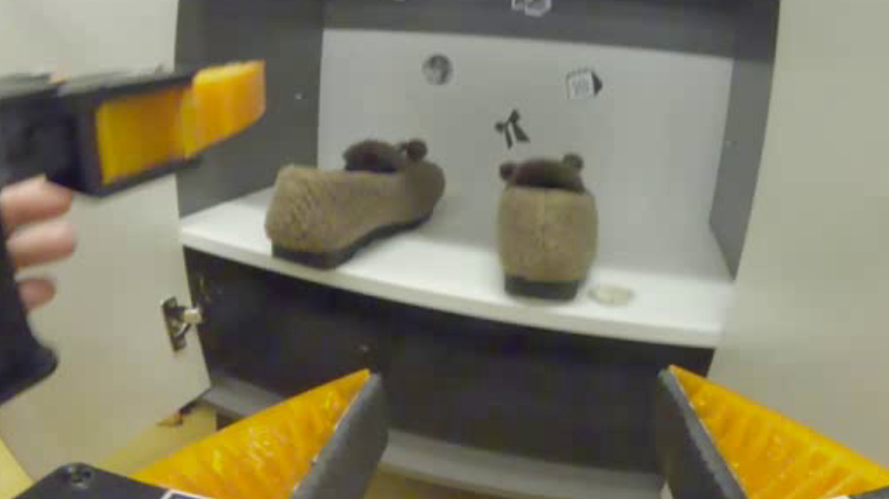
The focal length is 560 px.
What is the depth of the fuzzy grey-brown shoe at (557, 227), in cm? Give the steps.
Actual size ≈ 6.8 cm
Edge pixels: (498, 227), (597, 227)
Size in pixels = 597 - 498 = 99 px
Distance from the camera = focal length * actual size / size in pixels = 560 * 6.8 / 99 = 38.5 cm
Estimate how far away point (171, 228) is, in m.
0.418
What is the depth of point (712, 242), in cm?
52.0
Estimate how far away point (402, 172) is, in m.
0.464
